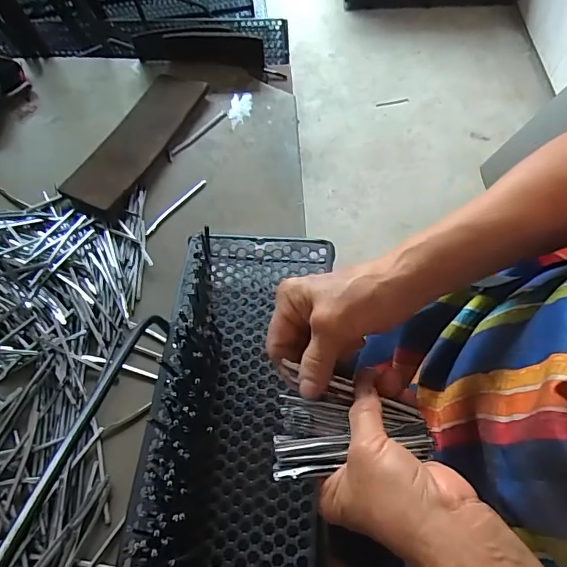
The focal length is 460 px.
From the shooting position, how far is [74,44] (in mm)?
900

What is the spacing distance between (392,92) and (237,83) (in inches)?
35.66

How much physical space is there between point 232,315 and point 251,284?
3.5 centimetres

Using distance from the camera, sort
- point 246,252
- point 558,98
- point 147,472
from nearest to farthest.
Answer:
point 147,472 < point 246,252 < point 558,98

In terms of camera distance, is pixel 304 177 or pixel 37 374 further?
pixel 304 177

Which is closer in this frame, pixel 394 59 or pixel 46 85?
pixel 46 85

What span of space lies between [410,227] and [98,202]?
871 millimetres

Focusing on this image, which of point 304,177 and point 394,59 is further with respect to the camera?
point 394,59

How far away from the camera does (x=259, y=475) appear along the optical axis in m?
0.357

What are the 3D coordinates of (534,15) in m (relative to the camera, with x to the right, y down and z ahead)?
(0.737, -0.785, 1.336)

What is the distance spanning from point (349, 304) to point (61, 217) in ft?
1.339

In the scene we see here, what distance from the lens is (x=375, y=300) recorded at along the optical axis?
315mm

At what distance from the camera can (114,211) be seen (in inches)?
21.63

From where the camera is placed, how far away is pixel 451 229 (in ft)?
1.069

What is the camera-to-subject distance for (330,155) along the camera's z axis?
4.282 ft

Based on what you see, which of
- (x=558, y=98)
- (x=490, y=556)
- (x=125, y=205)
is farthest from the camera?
(x=558, y=98)

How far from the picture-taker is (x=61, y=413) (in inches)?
17.81

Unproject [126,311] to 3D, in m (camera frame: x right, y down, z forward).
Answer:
(-0.174, 0.031, 0.504)

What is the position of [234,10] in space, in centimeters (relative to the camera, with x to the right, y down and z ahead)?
(-10.6, -59.0, 98.2)

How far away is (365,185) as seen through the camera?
4.059 ft

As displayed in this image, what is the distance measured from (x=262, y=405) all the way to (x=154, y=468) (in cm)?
9.7

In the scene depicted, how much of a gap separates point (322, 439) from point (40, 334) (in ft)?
1.119

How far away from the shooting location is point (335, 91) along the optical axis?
4.702ft
